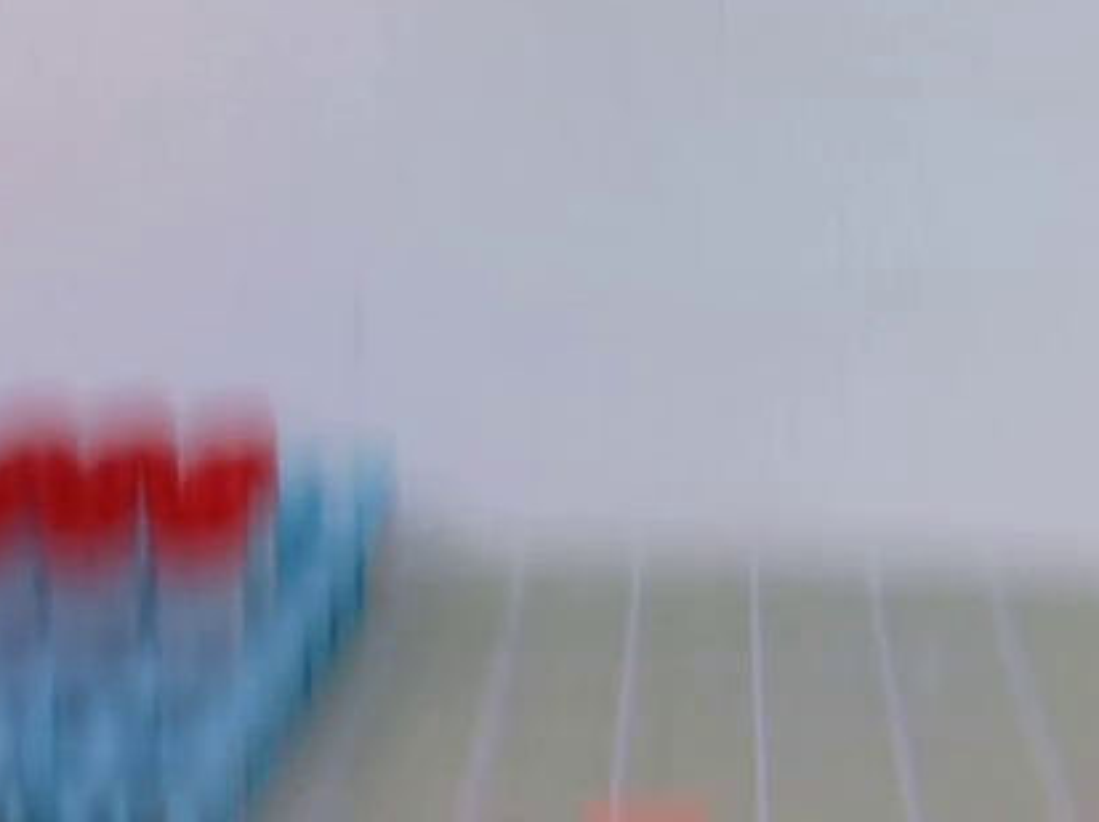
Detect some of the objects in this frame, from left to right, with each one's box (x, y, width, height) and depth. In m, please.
red capped tube: [37, 471, 107, 197], 0.524 m
red capped tube: [152, 468, 101, 210], 0.527 m

